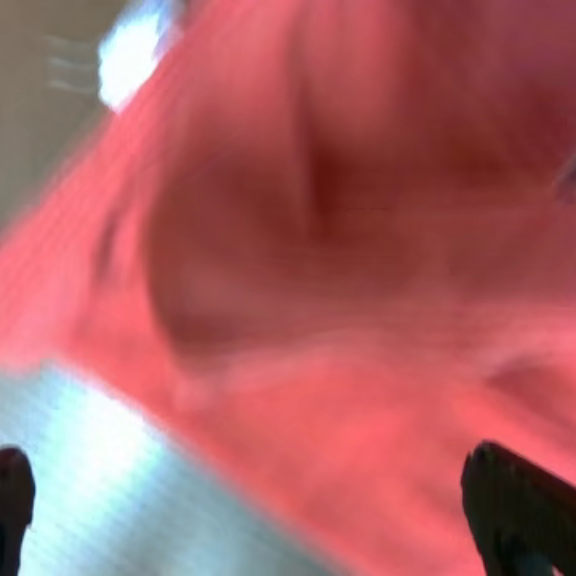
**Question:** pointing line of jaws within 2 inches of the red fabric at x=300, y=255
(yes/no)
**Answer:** Yes

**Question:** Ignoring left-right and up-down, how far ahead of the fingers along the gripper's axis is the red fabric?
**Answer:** 3.4 inches

